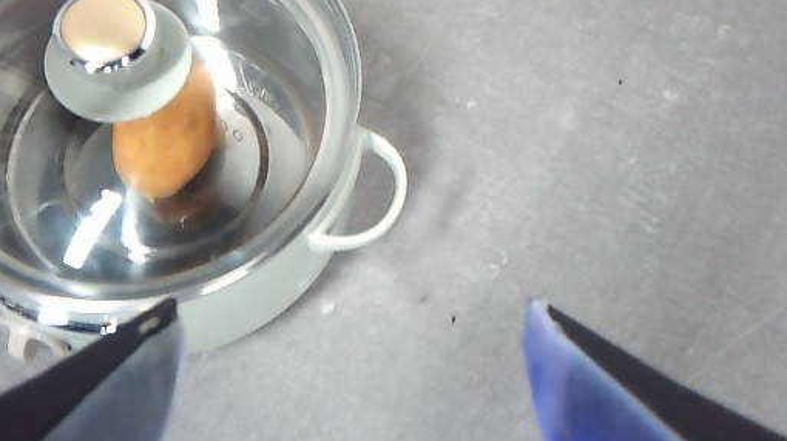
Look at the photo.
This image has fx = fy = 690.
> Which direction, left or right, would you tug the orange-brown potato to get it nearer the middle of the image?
right
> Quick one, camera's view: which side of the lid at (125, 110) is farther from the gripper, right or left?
left
